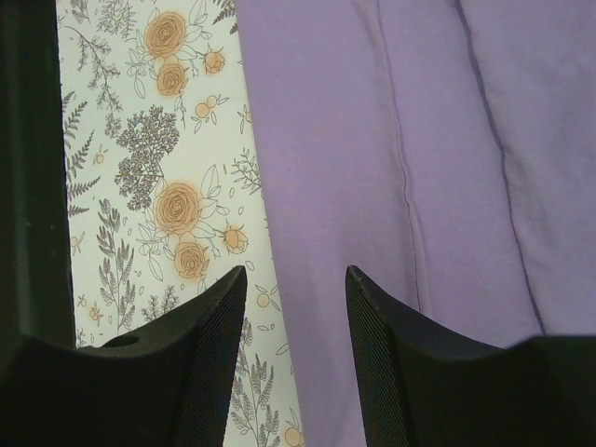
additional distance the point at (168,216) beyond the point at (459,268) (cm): 7
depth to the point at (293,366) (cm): 24
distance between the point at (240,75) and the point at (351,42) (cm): 8
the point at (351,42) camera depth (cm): 25
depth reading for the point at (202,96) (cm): 28
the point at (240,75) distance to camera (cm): 27
